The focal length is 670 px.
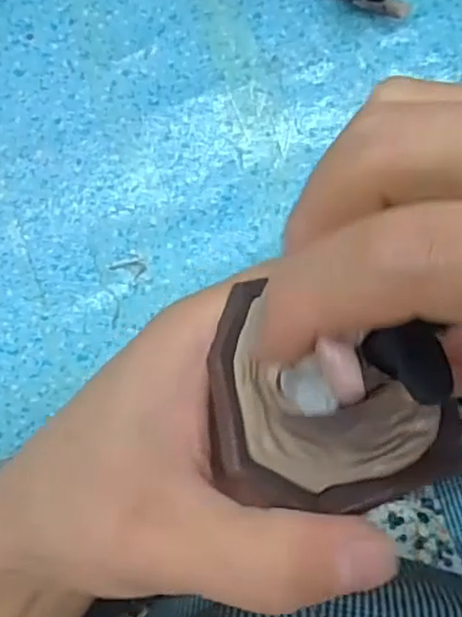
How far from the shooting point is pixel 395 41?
245mm

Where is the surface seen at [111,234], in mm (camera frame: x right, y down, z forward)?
(-44, -28, 250)

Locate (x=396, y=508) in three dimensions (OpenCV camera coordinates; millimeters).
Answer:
(84, 101, 348)

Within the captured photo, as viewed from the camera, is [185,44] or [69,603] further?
[185,44]

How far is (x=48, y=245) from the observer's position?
0.250 meters

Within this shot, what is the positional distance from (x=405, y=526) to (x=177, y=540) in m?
0.222

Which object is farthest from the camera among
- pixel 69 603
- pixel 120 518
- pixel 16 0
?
pixel 16 0

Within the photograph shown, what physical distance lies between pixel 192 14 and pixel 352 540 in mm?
192

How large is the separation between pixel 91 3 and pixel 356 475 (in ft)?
0.633

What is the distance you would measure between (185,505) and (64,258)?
128mm

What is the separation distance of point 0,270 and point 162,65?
9.7cm

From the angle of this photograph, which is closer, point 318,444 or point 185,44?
point 318,444

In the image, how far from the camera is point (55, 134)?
249 mm

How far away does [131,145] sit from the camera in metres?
0.248

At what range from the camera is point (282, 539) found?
0.144m

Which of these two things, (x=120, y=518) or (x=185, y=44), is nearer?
(x=120, y=518)

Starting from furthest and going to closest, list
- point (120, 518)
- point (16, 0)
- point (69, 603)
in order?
point (16, 0) > point (69, 603) > point (120, 518)

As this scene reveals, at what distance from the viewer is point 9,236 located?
25.0 cm

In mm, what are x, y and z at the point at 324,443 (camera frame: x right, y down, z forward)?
(22, 32, 160)

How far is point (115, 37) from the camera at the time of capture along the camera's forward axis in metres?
0.246

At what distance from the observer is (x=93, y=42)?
246 mm

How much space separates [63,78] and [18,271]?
0.074m

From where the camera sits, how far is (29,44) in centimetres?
24.6
